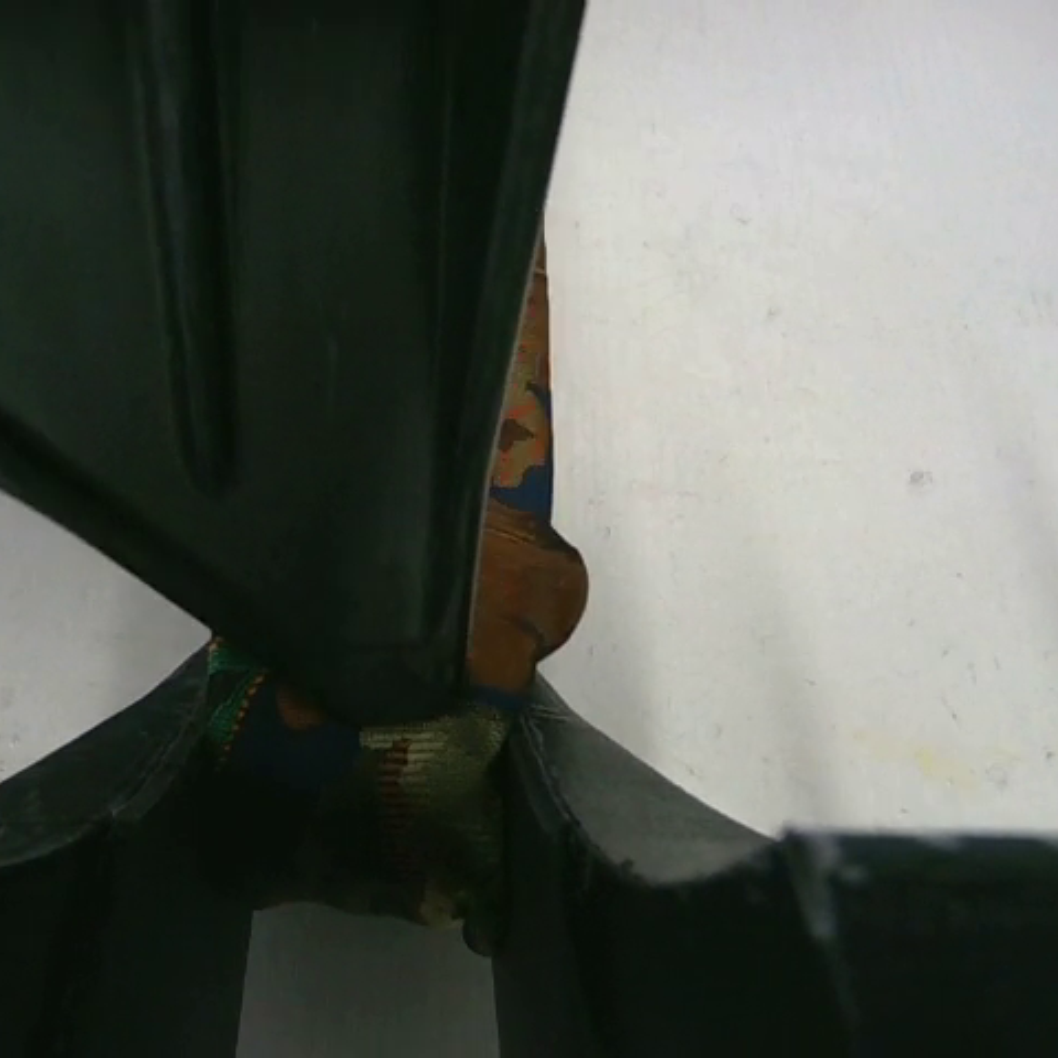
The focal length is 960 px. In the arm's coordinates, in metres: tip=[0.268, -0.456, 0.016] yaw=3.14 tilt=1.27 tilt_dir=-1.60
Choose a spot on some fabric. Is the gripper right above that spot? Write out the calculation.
Fabric: pixel (355, 810)
Going straight down, the gripper lands at: (374, 649)
Error right in the image: about -0.004 m
Error up in the image: about -0.029 m
Image right, in the arm's axes = (cos(yaw), sin(yaw)) = (cos(3.14), sin(3.14)) = (-1.000, 0.002)
Image up, in the arm's axes = (-sin(yaw), cos(yaw)) = (-0.002, -1.000)
Move = error right * image right + error up * image up = -0.004 * (-1.000, 0.002) + (-0.029) * (-0.002, -1.000) = (0.004, 0.029) m
Target = tip + move = (0.268, -0.456) + (0.004, 0.029) = (0.272, -0.427) m
Length of the move = sqrt(0.004^2 + 0.029^2) = 0.029 m
Lined up (within 0.02 m)? 0.029 >= 0.02, so no
